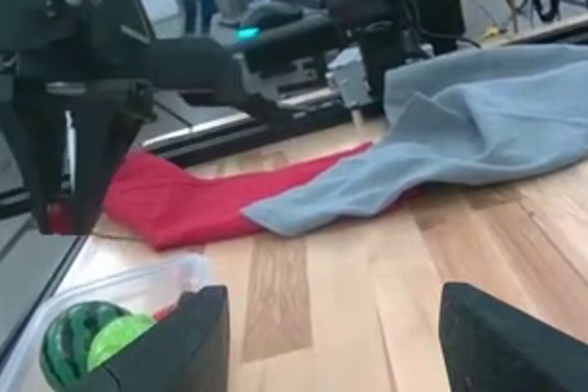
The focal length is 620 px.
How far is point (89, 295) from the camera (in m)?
0.53
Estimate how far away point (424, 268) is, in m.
0.42
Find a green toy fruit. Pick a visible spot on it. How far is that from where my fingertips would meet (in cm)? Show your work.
Where the fingertips would meet: at (339, 307), depth: about 10.9 cm
Green toy fruit: at (87, 318), depth: about 36.2 cm
Forward = object depth - fingertip depth = 36.2 - 10.9 = 25.3 cm
Right of the fingertips: about -12.2 cm
Down from the fingertips: about 5.0 cm
Straight-line distance = sqrt(forward^2 + right^2 + down^2) = sqrt(25.3^2 + (-12.2)^2 + 5.0^2) = 28.5 cm
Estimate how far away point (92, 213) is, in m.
0.34
